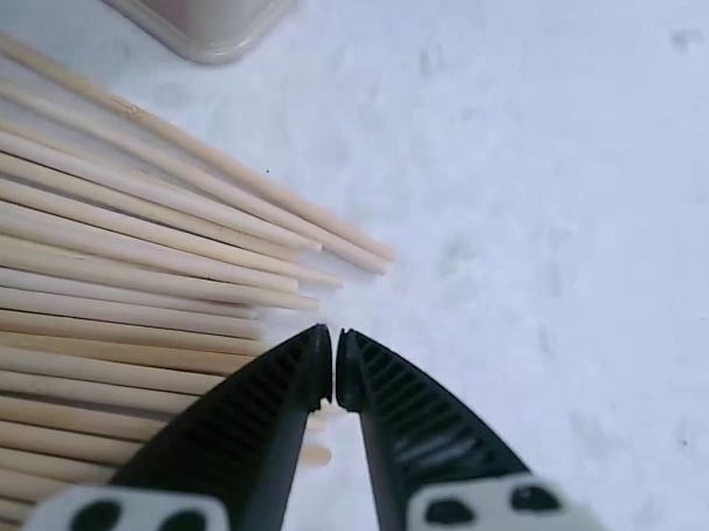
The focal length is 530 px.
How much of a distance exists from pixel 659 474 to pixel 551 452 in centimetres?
4.6

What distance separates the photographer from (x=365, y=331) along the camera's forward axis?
0.595 ft

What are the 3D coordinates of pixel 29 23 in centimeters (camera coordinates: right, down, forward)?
(-11.3, -8.4, 18.5)

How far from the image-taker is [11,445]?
0.479ft

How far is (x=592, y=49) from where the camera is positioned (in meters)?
0.26

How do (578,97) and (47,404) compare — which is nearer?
(47,404)

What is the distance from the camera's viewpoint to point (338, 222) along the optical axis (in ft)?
0.62

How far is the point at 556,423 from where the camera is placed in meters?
0.19

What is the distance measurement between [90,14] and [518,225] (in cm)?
17.9

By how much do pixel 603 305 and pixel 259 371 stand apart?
6.07 inches

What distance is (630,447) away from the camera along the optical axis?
195 mm

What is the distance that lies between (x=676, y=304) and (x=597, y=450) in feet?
0.25

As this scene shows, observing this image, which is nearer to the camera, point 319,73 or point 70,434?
point 70,434

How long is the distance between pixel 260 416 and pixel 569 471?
0.443 ft

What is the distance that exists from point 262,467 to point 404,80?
0.580 feet

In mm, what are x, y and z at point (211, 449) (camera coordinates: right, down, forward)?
(-24, 31, 90)

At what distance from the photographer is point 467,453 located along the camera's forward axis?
89 millimetres

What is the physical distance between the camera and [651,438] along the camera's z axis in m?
0.20

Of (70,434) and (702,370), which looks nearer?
(70,434)

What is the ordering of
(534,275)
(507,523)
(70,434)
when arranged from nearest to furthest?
(507,523), (70,434), (534,275)

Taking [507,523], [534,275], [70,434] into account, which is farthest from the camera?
[534,275]

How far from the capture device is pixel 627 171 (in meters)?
0.24

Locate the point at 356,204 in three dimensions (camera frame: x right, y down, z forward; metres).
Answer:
(0.001, -0.023, 0.196)
